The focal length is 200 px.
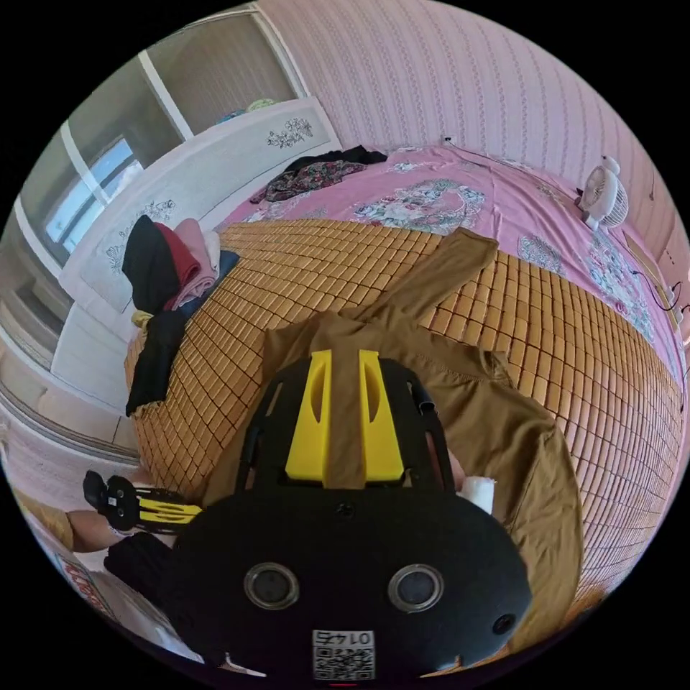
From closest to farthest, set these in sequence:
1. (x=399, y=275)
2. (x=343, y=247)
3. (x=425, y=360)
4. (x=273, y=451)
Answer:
(x=273, y=451)
(x=425, y=360)
(x=399, y=275)
(x=343, y=247)

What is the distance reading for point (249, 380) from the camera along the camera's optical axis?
34.3 centimetres

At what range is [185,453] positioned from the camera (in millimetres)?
312

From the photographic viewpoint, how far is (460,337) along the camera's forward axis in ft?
0.903

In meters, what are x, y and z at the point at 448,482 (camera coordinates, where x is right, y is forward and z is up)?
(0.033, 0.053, -0.043)

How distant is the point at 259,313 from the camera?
41.2cm

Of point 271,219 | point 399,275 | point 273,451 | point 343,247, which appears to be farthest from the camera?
point 271,219

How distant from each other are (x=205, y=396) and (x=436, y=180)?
3.140ft

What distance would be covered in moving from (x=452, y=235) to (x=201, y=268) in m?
0.641

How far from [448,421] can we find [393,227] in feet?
1.481

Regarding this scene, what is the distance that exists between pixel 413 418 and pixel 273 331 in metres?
0.343

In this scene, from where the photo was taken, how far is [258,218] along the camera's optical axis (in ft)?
2.373

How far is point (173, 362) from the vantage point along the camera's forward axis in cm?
43.7

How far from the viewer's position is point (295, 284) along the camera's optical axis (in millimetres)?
417

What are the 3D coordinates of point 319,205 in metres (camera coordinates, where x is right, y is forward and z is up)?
(-0.095, 0.602, 0.516)

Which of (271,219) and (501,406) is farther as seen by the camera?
(271,219)

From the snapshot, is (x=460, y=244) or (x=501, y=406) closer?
(x=501, y=406)

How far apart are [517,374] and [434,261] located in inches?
9.97

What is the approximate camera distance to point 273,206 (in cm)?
74.4

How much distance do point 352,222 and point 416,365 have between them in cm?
43.4

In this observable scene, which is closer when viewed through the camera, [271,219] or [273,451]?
[273,451]

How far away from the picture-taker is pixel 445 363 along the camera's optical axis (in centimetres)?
26.4

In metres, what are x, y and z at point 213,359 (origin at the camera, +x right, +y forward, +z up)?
(-0.298, 0.396, -0.018)
